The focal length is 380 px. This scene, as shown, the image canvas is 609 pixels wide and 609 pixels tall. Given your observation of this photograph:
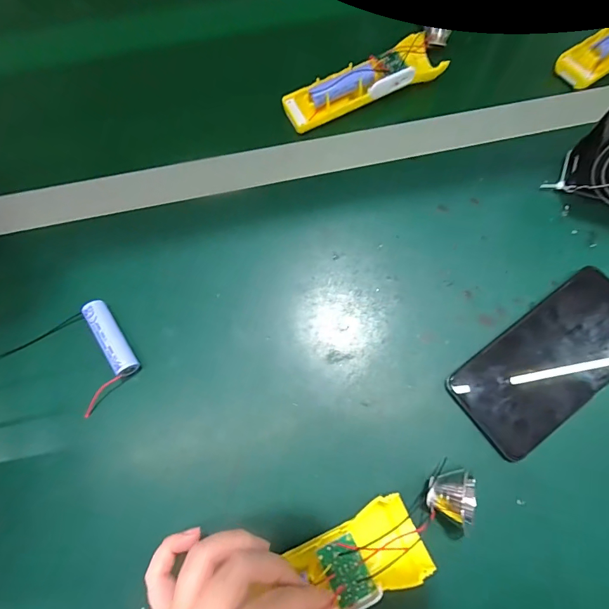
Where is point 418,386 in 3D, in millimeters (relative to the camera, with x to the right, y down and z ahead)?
(89, 64, 296)

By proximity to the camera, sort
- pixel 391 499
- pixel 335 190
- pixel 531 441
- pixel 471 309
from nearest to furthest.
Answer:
pixel 391 499 < pixel 531 441 < pixel 471 309 < pixel 335 190

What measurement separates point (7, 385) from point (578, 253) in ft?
1.60

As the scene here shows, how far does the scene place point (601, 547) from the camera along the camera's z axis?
0.27 meters

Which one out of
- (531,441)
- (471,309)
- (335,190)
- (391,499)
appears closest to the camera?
(391,499)

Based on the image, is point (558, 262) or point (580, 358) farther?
point (558, 262)

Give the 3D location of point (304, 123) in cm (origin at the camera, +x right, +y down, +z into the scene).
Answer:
(0.0, -17.8, 37.3)

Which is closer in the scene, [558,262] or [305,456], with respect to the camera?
[305,456]

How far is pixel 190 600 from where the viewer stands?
0.20 metres

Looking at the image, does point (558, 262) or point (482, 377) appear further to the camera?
point (558, 262)

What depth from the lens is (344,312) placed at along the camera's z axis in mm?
316

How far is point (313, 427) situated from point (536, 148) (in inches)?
12.95

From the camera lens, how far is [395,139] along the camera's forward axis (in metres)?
0.38

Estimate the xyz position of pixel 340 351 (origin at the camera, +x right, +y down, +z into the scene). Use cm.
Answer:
(2.9, 3.8, 30.7)

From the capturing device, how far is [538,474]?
0.896ft

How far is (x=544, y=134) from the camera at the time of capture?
14.14 inches

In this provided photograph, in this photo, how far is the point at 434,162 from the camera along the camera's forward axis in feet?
1.17

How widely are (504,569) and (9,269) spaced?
1.502 feet

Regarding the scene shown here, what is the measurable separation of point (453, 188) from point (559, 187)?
3.62 inches

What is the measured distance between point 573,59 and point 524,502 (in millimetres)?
426

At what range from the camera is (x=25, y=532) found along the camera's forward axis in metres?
0.28

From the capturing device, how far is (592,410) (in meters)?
0.28

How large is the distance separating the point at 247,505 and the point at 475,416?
182 millimetres
